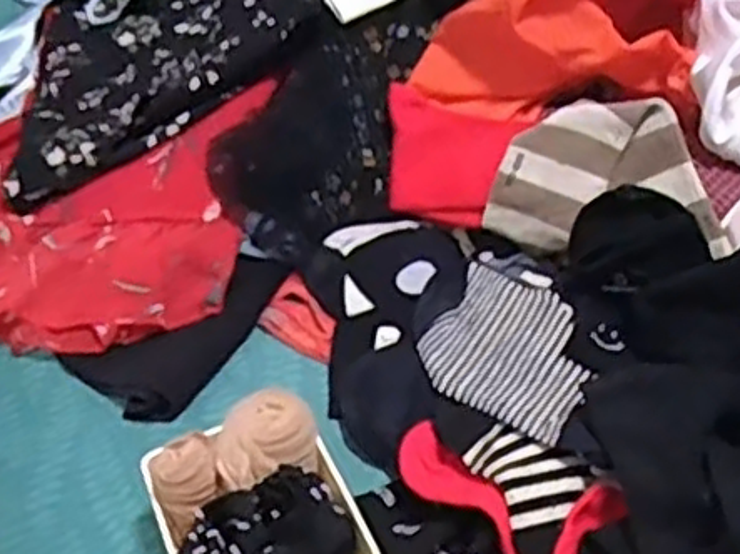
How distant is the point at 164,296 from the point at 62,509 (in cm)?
14.8

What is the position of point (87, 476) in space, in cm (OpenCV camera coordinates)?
(-16.7, 11.9, 57.9)

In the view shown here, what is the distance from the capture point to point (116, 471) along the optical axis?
57.2 cm

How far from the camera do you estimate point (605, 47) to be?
63.4cm

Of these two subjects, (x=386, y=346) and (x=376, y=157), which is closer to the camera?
(x=386, y=346)

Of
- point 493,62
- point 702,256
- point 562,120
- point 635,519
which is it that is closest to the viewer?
point 635,519

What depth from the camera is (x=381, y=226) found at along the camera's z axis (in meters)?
0.68

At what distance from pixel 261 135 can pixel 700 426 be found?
1.169 ft

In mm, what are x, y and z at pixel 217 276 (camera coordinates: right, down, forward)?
(-101, -1, 645)

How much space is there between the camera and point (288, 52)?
2.273 ft

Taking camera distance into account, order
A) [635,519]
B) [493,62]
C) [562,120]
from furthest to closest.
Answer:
[493,62]
[562,120]
[635,519]

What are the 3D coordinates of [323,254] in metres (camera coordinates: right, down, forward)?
(-0.032, -0.016, 0.670)

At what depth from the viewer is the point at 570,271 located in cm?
60.2

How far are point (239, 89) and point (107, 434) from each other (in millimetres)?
267

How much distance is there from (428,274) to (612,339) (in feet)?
0.47

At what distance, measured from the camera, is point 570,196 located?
0.59 metres

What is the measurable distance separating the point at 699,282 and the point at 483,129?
8.51 inches

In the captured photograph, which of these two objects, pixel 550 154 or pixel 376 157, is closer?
pixel 550 154

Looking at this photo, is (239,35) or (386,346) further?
(239,35)

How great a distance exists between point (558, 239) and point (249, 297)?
8.29 inches

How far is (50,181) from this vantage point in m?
0.70

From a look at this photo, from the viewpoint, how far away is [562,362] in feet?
1.81

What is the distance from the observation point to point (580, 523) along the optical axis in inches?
19.53
